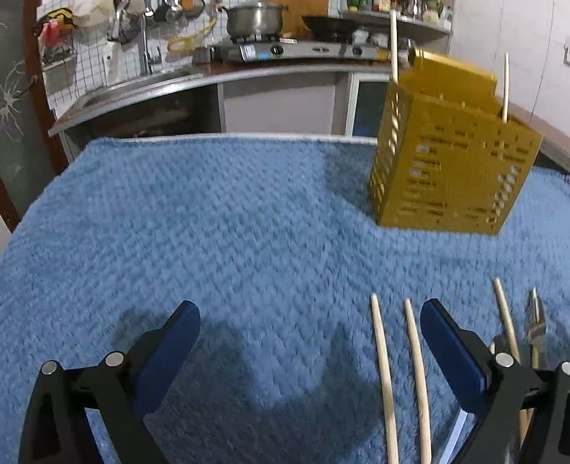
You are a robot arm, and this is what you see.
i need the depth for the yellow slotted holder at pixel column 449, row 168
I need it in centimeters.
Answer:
19.6
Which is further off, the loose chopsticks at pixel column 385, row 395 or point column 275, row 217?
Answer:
point column 275, row 217
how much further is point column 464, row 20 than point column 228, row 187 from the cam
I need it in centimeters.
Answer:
70.7
